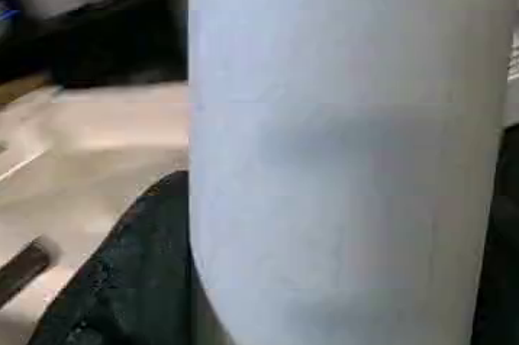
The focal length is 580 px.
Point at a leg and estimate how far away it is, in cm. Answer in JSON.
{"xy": [348, 122], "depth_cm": 5.9}
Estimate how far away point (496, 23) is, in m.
0.061
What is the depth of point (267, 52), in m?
0.060
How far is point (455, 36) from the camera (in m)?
0.058
